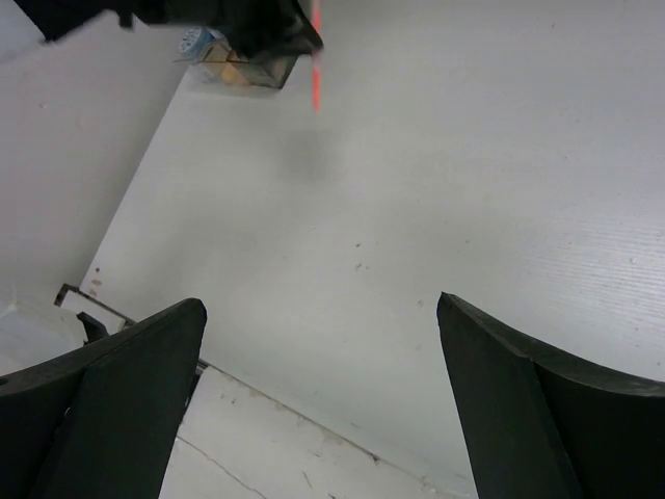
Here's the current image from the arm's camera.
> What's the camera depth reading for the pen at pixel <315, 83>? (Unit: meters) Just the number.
0.629
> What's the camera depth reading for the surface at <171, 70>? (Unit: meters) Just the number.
0.840
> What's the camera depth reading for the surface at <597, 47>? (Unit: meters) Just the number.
0.442
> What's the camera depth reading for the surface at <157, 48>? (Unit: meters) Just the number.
0.806
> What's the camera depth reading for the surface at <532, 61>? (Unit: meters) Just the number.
0.473
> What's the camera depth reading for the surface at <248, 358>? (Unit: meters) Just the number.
0.519
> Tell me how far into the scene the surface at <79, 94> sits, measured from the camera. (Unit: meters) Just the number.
0.716
